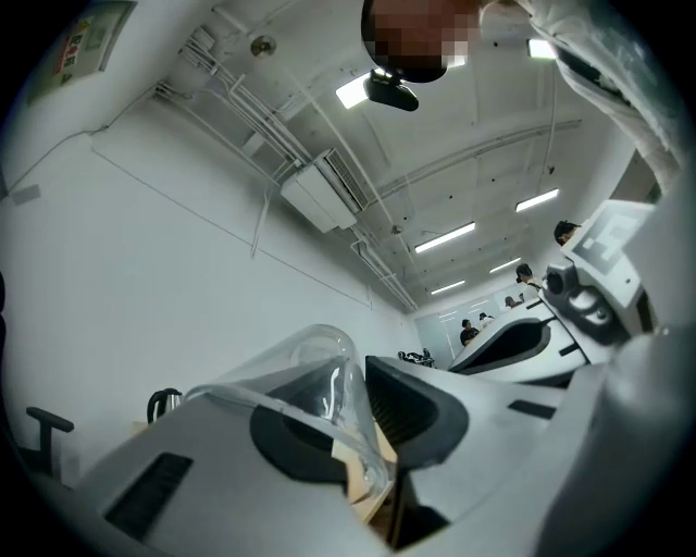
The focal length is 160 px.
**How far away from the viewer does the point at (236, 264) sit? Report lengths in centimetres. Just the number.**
119.4

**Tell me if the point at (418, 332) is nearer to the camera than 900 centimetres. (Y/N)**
Y.

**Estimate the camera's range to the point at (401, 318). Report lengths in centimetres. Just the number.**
504.2

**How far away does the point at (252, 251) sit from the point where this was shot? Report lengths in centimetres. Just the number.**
137.4

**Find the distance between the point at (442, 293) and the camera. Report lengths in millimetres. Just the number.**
5638

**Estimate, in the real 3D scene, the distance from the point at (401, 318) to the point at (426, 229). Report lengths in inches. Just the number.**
113.1

